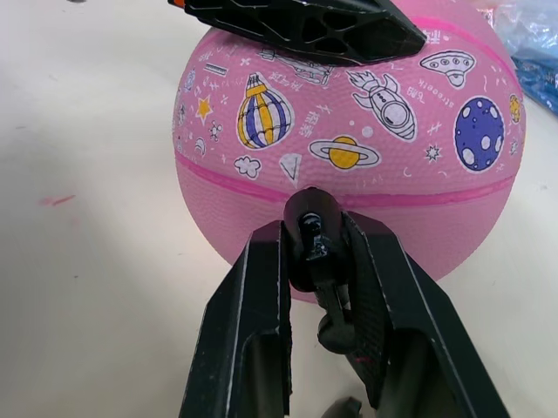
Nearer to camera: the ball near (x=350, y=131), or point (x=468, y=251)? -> ball near (x=350, y=131)
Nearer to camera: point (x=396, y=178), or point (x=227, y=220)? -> point (x=396, y=178)
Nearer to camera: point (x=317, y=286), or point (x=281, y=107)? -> point (x=317, y=286)
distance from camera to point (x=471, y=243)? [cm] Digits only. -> 13.4
